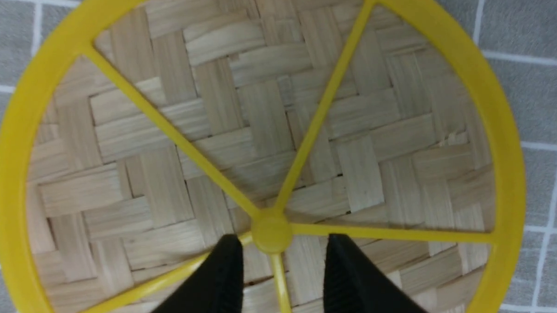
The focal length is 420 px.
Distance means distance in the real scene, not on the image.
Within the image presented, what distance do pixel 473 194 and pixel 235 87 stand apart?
106 mm

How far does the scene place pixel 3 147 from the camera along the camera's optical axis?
162 mm

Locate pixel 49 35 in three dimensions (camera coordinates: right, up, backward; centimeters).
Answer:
(-8.8, 4.6, -16.1)

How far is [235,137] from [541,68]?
0.142 m

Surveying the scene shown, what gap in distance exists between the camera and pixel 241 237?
0.152 meters

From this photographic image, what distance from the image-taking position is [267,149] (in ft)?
0.511

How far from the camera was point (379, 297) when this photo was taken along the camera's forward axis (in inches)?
3.24

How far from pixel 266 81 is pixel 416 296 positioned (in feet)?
0.346

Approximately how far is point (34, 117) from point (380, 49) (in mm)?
135

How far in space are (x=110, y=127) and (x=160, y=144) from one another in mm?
20

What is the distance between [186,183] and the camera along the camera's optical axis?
0.155 m

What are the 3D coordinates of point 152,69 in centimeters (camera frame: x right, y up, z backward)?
(-4.7, 3.2, -15.6)

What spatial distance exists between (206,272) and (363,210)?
3.36 inches

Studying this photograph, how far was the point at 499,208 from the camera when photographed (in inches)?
6.95

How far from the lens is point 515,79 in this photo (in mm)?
189

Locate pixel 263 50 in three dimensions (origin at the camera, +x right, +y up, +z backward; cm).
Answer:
(-0.6, 4.0, -15.7)

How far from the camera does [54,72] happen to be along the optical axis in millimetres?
160

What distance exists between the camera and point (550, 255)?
198mm
